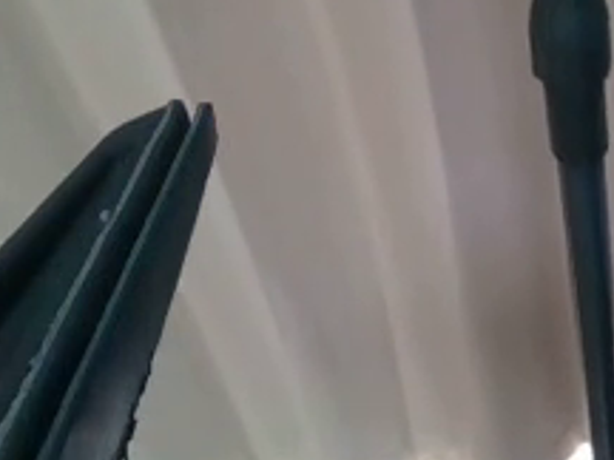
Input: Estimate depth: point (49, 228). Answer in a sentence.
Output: Point (49, 228) appears at a camera distance of 0.130 metres.
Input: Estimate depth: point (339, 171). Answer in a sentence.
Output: Point (339, 171) appears at a camera distance of 0.769 metres.
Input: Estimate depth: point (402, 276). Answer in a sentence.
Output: Point (402, 276) appears at a camera distance of 0.842 metres.
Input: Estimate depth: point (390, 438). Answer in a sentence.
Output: Point (390, 438) appears at a camera distance of 1.055 metres.
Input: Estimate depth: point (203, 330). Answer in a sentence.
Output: Point (203, 330) appears at a camera distance of 0.966 metres.
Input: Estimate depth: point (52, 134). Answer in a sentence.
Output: Point (52, 134) appears at a camera distance of 0.797 metres.
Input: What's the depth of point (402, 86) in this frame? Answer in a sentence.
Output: The estimated depth of point (402, 86) from the camera is 0.673 metres.
